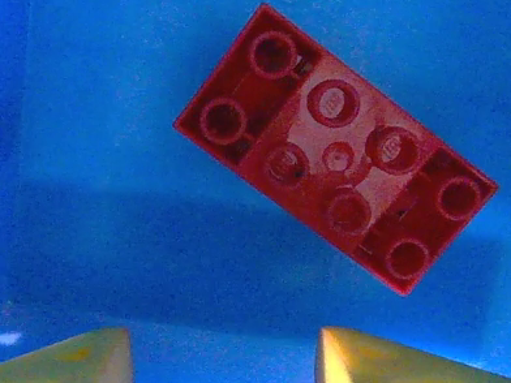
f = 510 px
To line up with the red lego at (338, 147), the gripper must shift right.
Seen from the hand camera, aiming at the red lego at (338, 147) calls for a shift up.
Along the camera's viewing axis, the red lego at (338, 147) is 10.3 cm out.
